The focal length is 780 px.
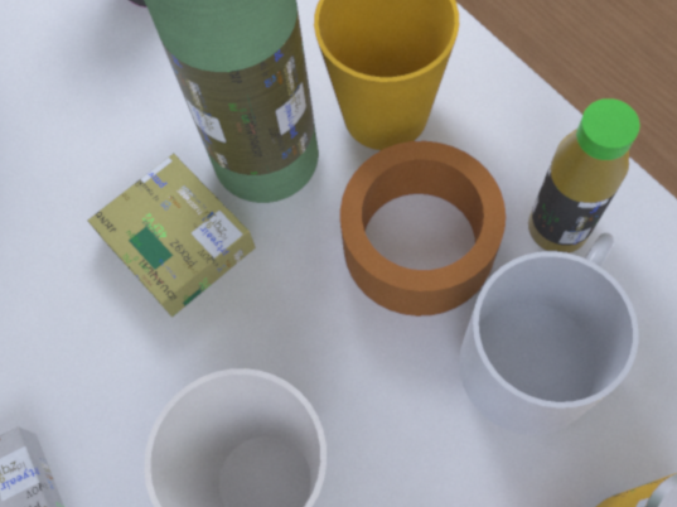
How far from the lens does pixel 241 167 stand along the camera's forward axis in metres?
0.50

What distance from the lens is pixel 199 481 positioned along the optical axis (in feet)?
1.44

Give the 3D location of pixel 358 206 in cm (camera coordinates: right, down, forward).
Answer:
(1.3, -2.9, 49.1)

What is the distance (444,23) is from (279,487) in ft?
1.00

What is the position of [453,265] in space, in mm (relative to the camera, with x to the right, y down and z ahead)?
(70, 7, 472)

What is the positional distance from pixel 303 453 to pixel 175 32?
9.88 inches

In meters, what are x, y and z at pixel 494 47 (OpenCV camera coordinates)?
(0.117, -0.153, 0.590)

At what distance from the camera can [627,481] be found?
0.46 metres

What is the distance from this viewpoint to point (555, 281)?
46.7 centimetres

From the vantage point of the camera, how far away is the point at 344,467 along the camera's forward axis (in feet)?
1.56

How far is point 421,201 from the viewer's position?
543 mm

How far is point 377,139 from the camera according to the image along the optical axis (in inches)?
21.36

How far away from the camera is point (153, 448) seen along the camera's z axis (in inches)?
14.99

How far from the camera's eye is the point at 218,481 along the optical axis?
471 mm
